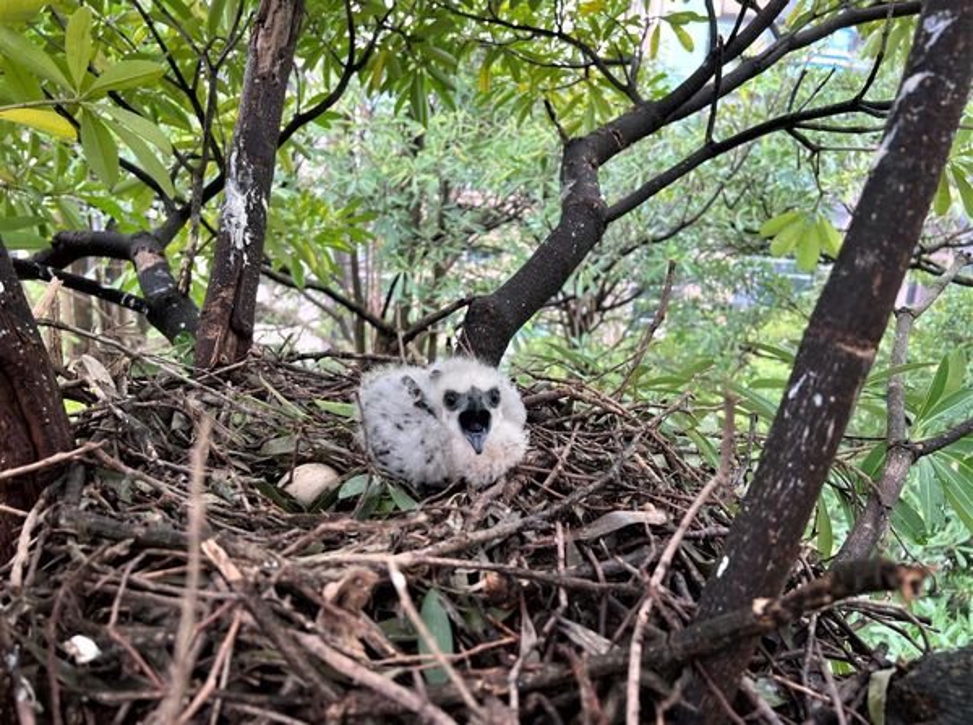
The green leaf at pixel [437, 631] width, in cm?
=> 2.2 centimeters.
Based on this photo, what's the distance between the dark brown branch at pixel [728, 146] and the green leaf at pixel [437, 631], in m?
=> 0.713 meters.
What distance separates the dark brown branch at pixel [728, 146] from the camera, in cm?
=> 128.3 centimeters.
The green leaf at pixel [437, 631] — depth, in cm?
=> 77.8 centimeters.
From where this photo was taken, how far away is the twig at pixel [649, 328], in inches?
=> 40.4 inches.
